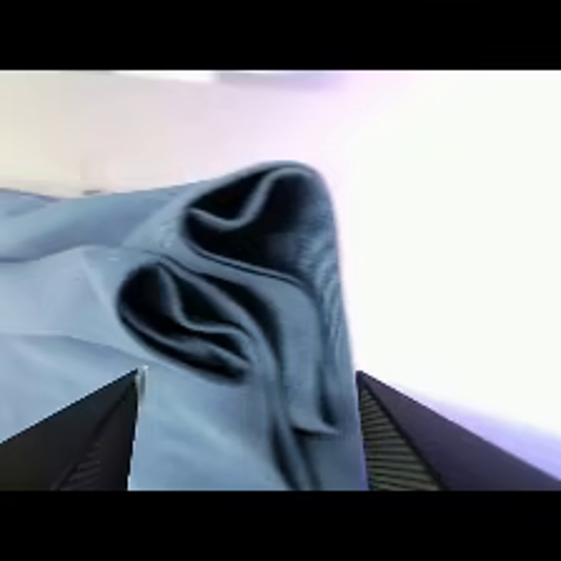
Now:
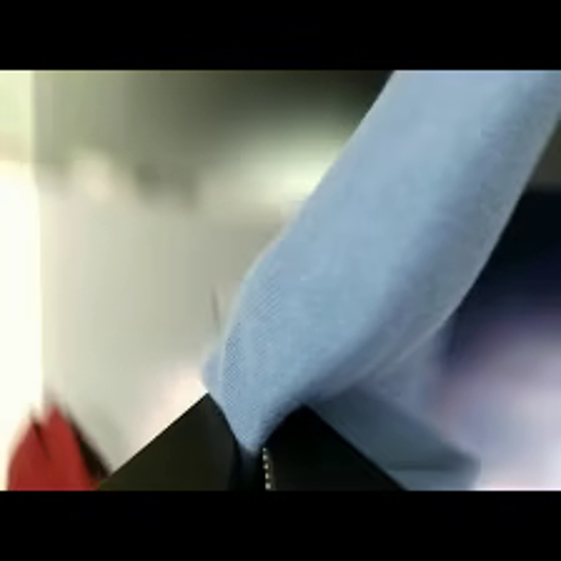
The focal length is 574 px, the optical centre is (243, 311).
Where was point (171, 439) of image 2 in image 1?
on the gripper
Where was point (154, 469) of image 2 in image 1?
on the gripper
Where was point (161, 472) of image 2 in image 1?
on the gripper
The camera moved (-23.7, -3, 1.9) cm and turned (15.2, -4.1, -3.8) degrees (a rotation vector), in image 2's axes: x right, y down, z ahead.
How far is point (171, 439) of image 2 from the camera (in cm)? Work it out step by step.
In image 1: it moves with the camera, so can't triangulate
Estimated depth ≈ 14.2 cm
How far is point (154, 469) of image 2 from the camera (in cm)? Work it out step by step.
In image 1: it moves with the camera, so can't triangulate
Estimated depth ≈ 13.0 cm
